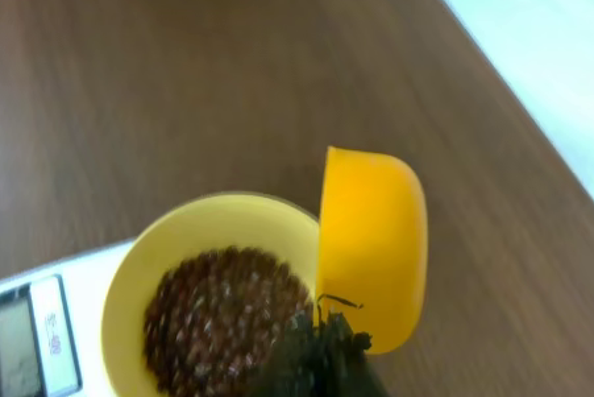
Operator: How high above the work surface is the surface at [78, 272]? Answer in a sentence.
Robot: Its height is 23 mm.
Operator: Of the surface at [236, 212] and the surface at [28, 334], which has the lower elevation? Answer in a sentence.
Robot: The surface at [28, 334] is lower.
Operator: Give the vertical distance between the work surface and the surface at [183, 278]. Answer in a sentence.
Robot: Its height is 49 mm.
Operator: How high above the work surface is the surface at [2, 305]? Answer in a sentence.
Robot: It's 19 mm up.
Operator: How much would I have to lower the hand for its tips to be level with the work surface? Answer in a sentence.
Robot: The tips are 195 mm up.
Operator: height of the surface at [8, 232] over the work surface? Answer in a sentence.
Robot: It's 0 mm up.
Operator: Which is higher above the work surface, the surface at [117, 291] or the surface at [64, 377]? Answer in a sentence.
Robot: It's the surface at [117, 291].
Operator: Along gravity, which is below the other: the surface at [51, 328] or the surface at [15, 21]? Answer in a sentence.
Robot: It's the surface at [15, 21].
